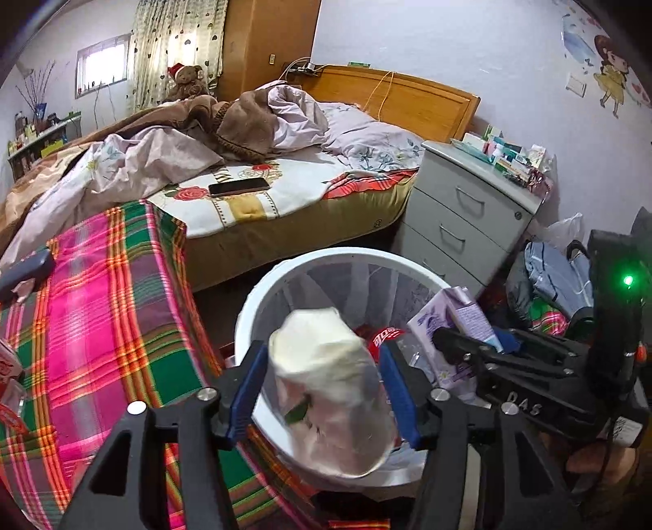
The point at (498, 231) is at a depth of 56.3 centimeters.
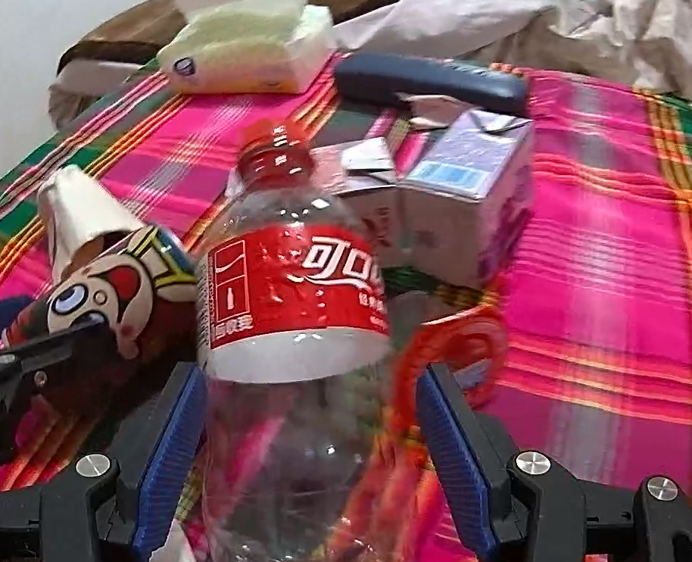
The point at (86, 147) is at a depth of 34.6 centimeters.
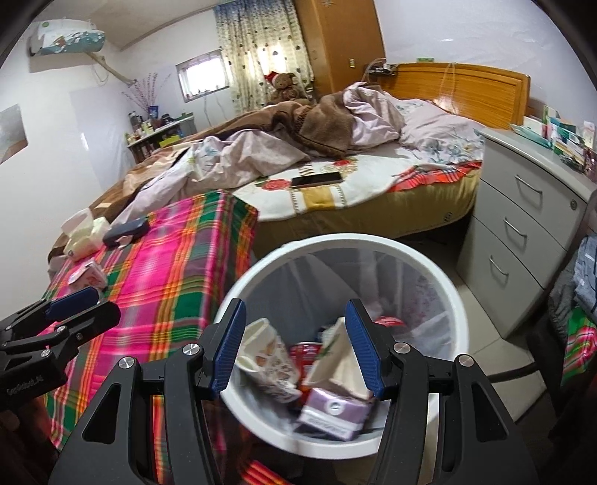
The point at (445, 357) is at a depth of 15.3 centimeters.
